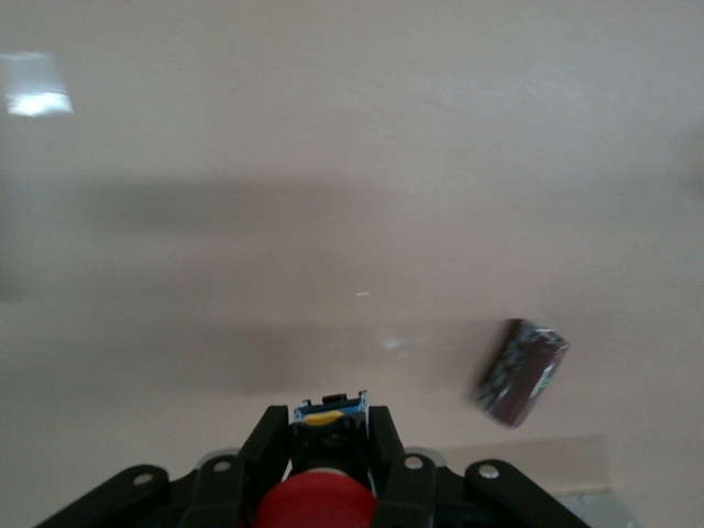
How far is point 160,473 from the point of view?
0.112m

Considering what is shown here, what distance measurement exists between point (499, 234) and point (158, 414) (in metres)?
0.243

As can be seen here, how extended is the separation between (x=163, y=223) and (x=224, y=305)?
0.193 ft

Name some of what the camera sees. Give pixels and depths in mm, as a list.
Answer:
- red cap (317, 503): 110 mm
- brown block (523, 371): 254 mm

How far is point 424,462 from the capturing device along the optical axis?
11.7 centimetres

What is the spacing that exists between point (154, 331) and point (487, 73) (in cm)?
24.4

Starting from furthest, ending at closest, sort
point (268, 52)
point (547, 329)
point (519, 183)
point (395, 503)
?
point (547, 329) → point (519, 183) → point (268, 52) → point (395, 503)

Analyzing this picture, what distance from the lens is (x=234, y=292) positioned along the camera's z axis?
255mm

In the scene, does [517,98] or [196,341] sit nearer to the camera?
[517,98]

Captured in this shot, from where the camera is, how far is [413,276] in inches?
10.10

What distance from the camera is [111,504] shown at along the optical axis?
99 millimetres

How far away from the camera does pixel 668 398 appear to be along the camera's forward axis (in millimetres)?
286

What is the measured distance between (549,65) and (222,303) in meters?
0.227

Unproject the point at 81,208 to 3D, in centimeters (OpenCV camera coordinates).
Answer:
(-15.5, -3.4, 23.9)

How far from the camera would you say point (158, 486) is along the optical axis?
0.107 metres

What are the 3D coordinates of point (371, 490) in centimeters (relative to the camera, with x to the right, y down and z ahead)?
(0.5, 6.7, 12.8)

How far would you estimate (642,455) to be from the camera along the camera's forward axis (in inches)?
11.70

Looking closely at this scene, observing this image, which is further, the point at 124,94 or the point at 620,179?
the point at 620,179
